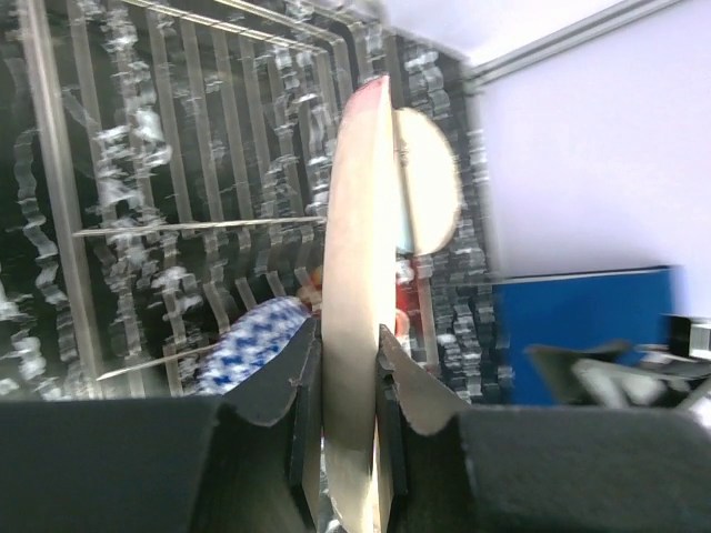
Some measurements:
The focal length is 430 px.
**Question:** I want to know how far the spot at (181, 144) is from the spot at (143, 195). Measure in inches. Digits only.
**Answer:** 2.5

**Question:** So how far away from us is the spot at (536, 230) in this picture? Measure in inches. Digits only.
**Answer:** 32.3

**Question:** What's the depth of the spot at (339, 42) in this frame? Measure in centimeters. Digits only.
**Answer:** 56.0

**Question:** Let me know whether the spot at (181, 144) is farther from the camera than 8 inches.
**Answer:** Yes

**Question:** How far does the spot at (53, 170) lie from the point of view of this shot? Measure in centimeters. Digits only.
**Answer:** 33.0

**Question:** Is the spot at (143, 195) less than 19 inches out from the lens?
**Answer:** Yes

